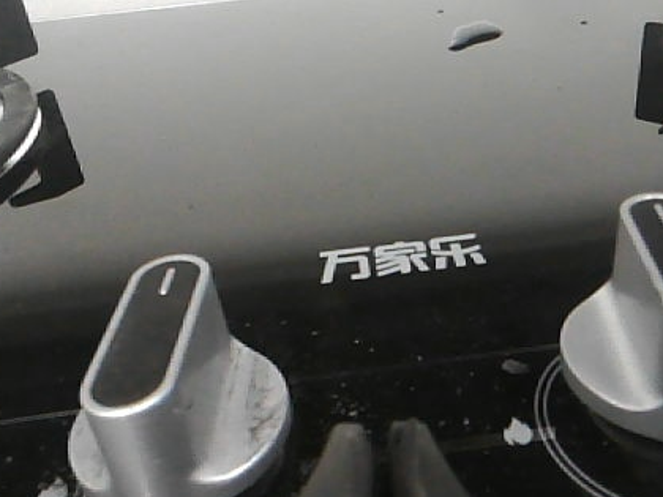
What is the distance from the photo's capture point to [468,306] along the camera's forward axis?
0.682 ft

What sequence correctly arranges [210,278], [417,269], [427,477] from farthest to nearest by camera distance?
[417,269]
[210,278]
[427,477]

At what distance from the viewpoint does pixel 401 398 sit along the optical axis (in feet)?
0.60

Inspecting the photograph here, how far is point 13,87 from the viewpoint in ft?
1.17

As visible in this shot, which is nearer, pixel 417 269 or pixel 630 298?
pixel 630 298

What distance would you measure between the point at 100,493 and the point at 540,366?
102 mm

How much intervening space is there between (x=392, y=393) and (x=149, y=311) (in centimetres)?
6.3

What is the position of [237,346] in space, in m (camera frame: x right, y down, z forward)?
(-0.020, 0.021, 0.170)

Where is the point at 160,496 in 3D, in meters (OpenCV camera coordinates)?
(-0.030, 0.044, 0.140)

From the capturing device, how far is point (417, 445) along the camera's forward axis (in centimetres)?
9.4

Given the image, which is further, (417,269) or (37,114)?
(37,114)

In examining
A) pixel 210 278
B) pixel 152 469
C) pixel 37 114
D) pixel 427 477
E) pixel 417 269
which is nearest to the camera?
pixel 427 477

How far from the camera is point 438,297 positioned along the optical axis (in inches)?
8.38

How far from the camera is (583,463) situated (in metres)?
0.16

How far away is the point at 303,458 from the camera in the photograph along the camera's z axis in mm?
173

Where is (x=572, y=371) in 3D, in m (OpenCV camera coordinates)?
(0.049, 0.025, 0.157)

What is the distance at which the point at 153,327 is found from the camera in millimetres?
148

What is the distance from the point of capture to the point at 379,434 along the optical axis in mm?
174

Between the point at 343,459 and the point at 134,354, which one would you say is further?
the point at 134,354

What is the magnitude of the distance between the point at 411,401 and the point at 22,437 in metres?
0.09

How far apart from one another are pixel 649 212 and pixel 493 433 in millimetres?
58

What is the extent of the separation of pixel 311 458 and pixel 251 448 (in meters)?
0.03

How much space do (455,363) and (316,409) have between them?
0.118ft
